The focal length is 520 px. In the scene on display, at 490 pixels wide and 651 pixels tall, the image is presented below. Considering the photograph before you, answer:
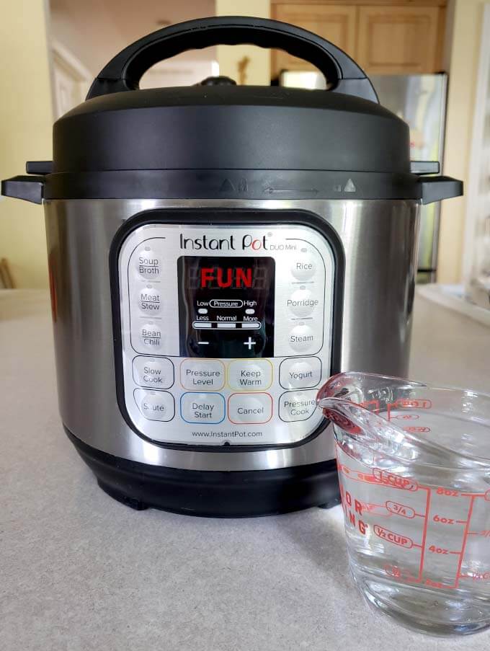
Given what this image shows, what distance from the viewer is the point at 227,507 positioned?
0.35 meters

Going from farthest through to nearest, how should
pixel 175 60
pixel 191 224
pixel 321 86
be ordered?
pixel 175 60 > pixel 321 86 > pixel 191 224

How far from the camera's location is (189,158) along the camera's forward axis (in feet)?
0.97

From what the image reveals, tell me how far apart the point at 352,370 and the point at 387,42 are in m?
2.99

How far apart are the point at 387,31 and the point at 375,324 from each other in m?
2.98

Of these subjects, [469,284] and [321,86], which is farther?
[321,86]

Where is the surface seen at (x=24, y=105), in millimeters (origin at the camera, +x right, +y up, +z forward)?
(-1044, 1038, 2467)

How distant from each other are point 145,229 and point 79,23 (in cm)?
441

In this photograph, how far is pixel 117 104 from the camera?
0.31 m

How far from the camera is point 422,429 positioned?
357 mm

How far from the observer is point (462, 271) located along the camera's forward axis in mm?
3072

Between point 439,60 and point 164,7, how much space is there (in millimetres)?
1879

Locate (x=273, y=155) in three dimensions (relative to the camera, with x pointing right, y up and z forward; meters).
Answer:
(0.02, 0.10, 0.30)

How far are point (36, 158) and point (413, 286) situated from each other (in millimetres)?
2582

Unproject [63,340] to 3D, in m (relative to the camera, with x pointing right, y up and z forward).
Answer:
(-0.13, -0.01, 0.38)

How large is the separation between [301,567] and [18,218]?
8.52 ft

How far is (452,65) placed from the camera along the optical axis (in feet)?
9.12

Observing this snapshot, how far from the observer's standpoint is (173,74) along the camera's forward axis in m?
5.74

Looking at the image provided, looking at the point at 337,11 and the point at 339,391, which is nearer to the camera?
the point at 339,391

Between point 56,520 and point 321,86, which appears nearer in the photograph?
point 56,520

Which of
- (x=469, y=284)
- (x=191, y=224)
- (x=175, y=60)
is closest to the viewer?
(x=191, y=224)

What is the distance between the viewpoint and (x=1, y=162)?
8.25 ft

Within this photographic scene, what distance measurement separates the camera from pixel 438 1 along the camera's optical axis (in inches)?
110
